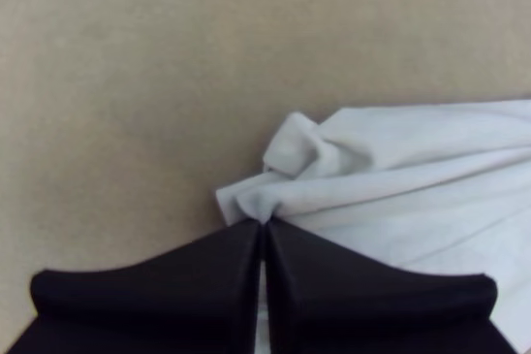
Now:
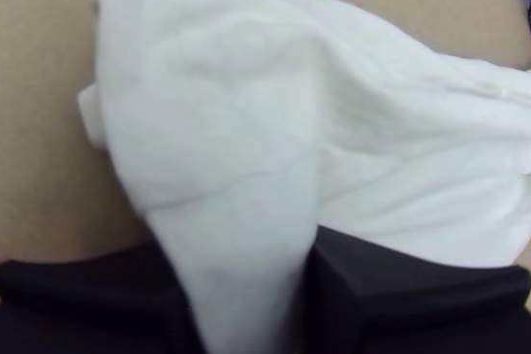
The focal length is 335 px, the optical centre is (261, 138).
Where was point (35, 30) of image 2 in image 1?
[169, 120]
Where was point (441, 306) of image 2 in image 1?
on the gripper
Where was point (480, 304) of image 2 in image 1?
on the gripper
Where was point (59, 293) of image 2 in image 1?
on the gripper
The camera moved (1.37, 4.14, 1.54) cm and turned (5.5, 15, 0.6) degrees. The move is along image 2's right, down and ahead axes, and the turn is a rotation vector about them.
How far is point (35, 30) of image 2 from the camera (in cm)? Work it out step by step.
In image 1: (169, 120)
Lens distortion: too large to triangulate
Depth ≈ 9.1 cm
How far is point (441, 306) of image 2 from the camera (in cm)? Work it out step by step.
In image 1: it moves with the camera, so can't triangulate
Depth ≈ 3.6 cm
